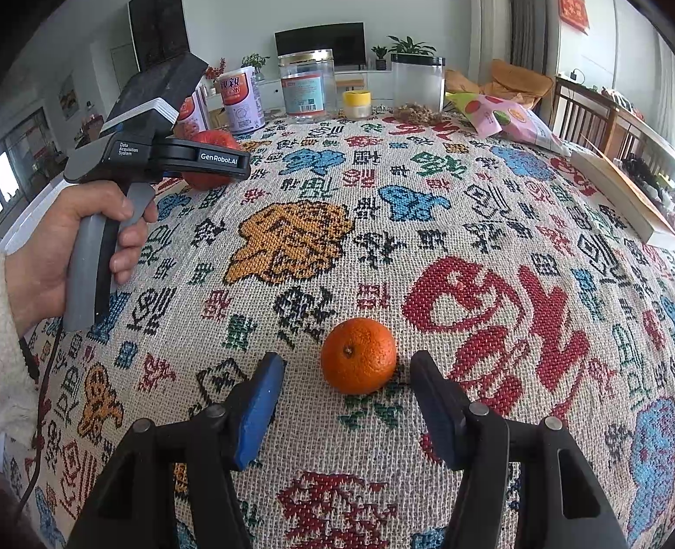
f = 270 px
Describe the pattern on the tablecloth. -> The tablecloth is covered in colourful character-like symbols and figures in red, blue, orange, green and black on a cream woven background.
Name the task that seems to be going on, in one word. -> Grasping
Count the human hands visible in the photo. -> There is one human hand visible.
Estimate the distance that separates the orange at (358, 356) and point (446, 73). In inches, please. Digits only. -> 84.1
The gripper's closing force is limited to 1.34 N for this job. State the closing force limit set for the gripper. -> The gripper's closing force limit is 1.34 N.
